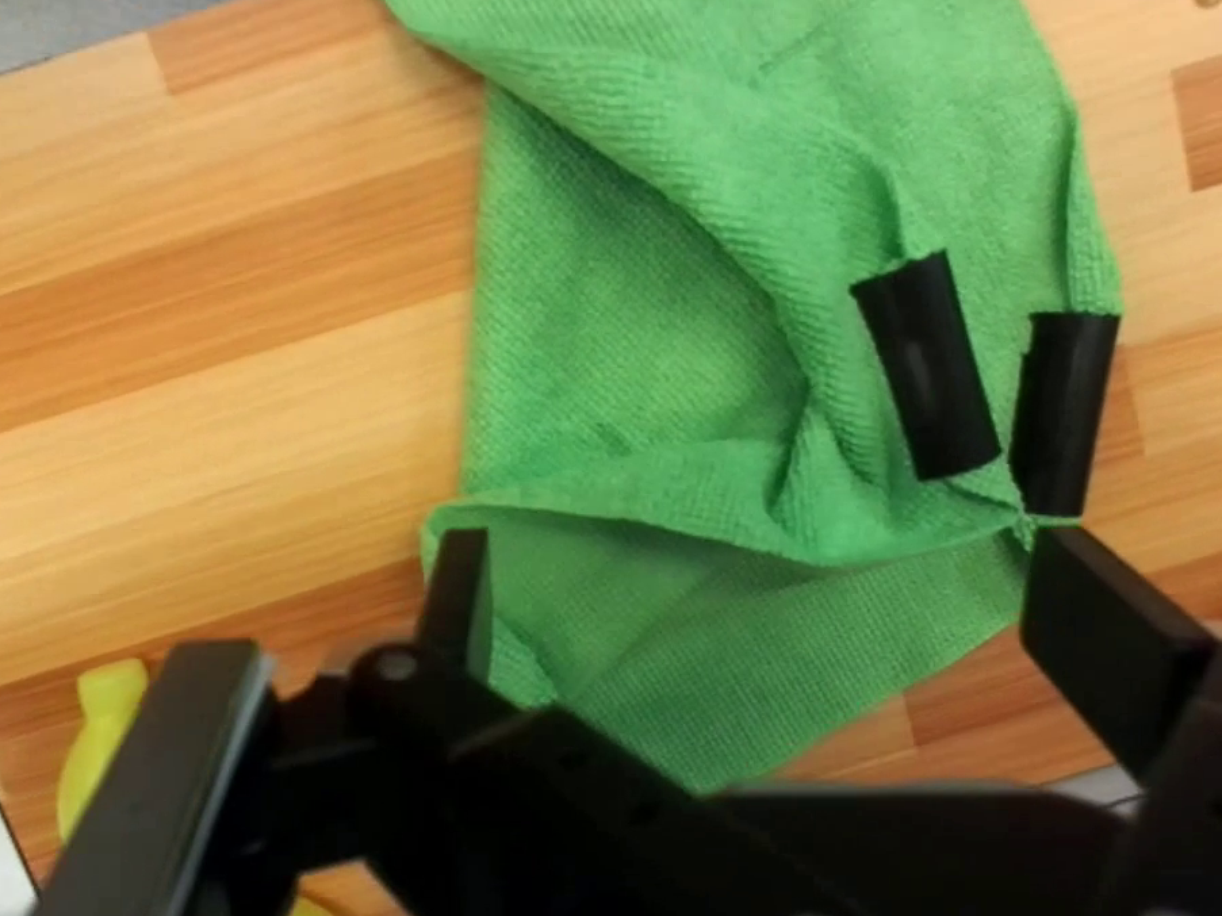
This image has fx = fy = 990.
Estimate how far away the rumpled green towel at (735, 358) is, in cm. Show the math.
Physical span ≈ 15.9 cm
Endpoints: (467, 385), (1117, 322)
Span in the image = √((1117 − 467)² + (385 − 322)²) = 653 px
Depth = focal length × physical span ÷ span in the image = 990 × 15.9 ÷ 653 = 24.1 cm
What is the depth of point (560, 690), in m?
0.26
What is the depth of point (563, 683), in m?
0.26
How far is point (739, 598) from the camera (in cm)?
25.6
